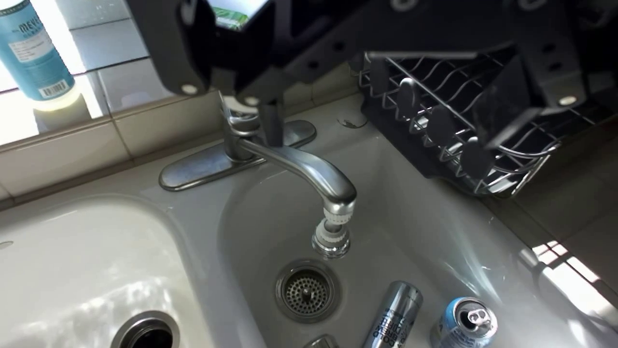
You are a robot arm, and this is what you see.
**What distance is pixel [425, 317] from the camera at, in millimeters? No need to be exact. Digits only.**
434

